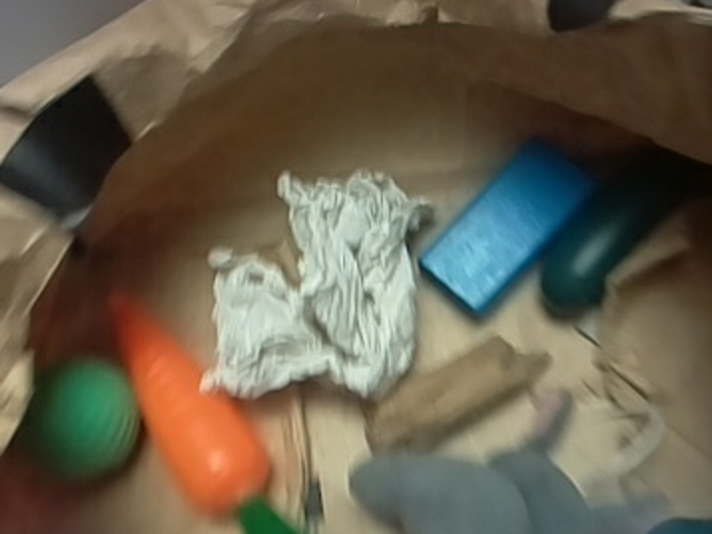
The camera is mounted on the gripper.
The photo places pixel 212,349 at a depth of 0.234 m.
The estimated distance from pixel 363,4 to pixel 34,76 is 0.097 m.
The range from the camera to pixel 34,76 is 0.184 m.
